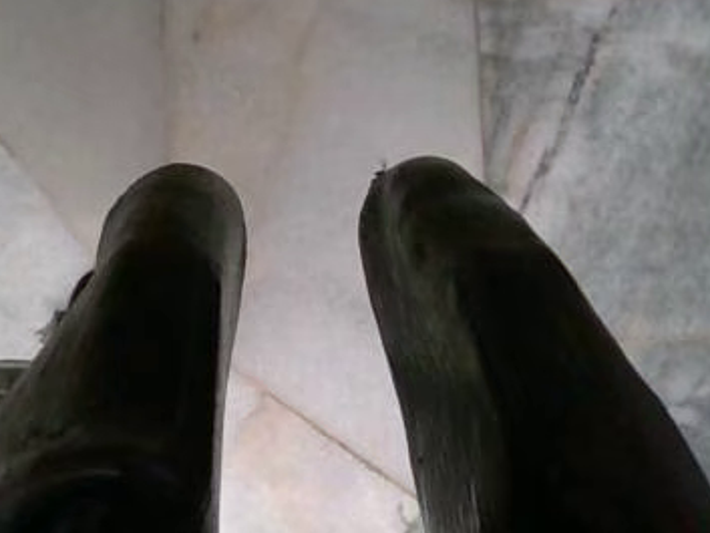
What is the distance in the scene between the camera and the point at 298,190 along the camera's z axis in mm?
626

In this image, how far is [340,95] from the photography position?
0.633 m

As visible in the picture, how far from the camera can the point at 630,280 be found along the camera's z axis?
70.8 centimetres

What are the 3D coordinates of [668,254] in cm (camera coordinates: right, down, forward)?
(26.2, -1.0, 71.2)

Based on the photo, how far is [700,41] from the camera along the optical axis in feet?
2.306

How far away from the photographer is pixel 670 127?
2.314 ft

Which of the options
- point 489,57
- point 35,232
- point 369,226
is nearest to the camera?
point 369,226

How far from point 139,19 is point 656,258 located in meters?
0.462

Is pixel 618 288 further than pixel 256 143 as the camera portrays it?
Yes

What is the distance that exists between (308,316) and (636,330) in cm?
28.2

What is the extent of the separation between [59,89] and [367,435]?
361mm

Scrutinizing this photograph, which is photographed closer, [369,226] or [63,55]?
[369,226]

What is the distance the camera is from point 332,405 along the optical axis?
0.661 metres

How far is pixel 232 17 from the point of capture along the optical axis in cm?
61.7

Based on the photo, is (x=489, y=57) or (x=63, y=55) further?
(x=489, y=57)

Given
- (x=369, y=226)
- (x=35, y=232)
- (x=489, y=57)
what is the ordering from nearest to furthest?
(x=369, y=226), (x=35, y=232), (x=489, y=57)

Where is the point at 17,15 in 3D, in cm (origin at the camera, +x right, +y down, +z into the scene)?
(-24.9, -18.6, 58.9)

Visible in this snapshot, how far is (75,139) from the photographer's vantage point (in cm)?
59.7

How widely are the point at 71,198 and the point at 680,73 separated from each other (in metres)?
0.502

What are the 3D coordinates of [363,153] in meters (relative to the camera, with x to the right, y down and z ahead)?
(0.005, -0.087, 0.636)

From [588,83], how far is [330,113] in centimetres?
21.8

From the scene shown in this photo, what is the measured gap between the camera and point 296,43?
626mm

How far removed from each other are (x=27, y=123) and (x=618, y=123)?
0.472 m
